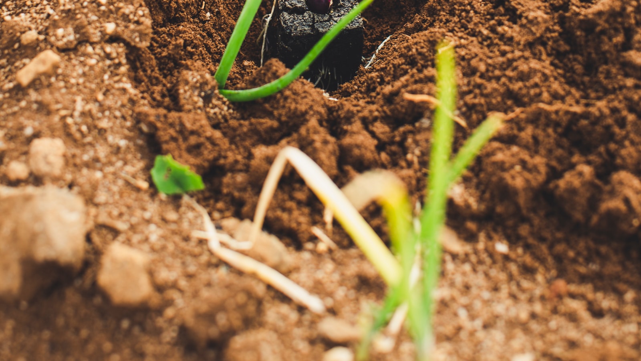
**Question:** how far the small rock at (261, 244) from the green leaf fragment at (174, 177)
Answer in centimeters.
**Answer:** Just about 4.6 centimeters.

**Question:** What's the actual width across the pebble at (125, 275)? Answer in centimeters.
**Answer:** Just about 2.4 centimeters.

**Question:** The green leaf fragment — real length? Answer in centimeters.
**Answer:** Approximately 2.2 centimeters.

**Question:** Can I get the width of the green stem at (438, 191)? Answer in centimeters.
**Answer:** Looks like 0.6 centimeters.

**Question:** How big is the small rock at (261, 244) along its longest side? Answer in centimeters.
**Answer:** I make the small rock at (261, 244) about 3.2 centimeters.

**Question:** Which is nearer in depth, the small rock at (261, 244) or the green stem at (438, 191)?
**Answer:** Looks like the green stem.

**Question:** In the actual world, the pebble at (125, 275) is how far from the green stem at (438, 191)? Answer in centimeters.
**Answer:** It comes to 11.3 centimeters.

